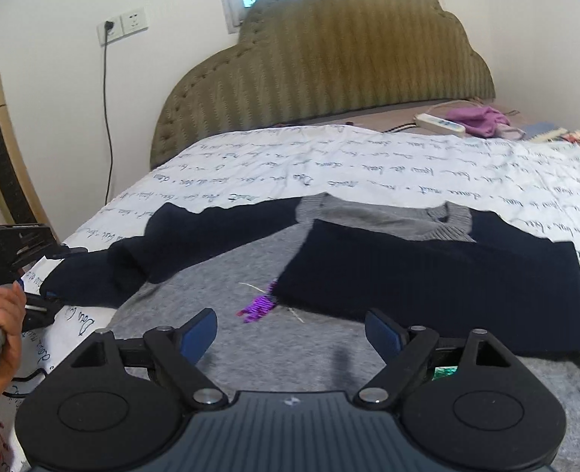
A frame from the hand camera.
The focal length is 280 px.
**Does the gap between the lens and the spot at pixel (300, 276) exceed 6 inches?
A: No B: Yes**
B

**So how far away from us is the spot at pixel (239, 160) in this picture?
A: 22.1 inches B: 39.0 inches**
A

**At what distance from the camera does the spot at pixel (228, 324) appear?
A: 27.5 inches B: 15.2 inches C: 4.6 inches D: 8.4 inches**
D

**So is the spot at pixel (210, 316) further from the camera than 3 inches, would you say?
A: Yes B: No**
A

